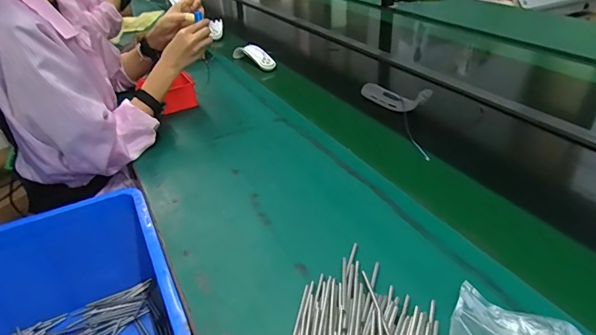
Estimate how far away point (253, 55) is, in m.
1.26
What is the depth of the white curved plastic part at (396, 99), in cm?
95.6
